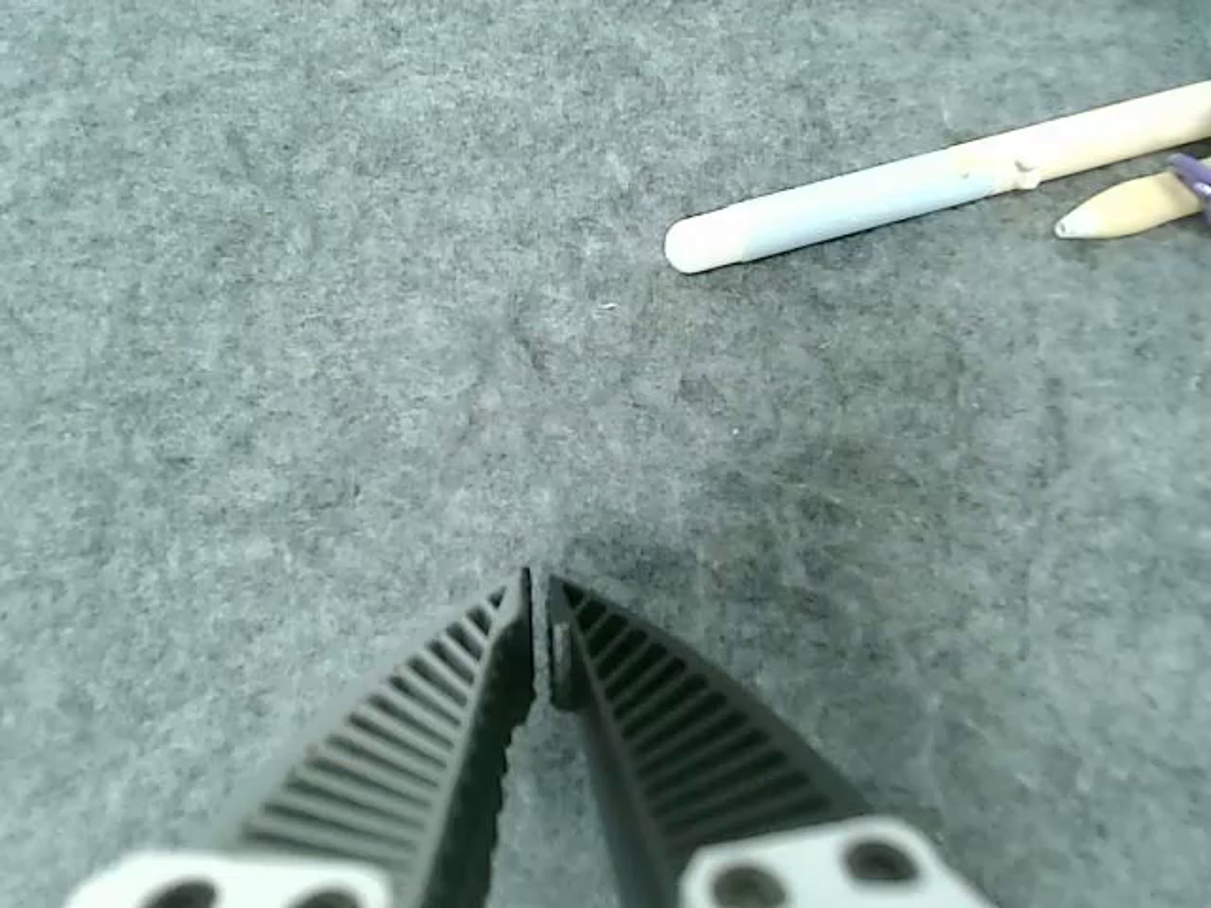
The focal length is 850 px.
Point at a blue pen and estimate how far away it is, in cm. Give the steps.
Position in the image: (945, 176)
Endpoints: (933, 152), (947, 207)
Size in the image = √((947 − 933)² + (207 − 152)²) = 57 px
True size ≈ 1.2 cm
Depth = focal length × true size ÷ size in the image = 850 × 1.2 ÷ 57 = 17.9 cm
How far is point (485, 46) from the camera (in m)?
0.204
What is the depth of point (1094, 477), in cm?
16.8
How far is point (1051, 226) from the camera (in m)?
0.188
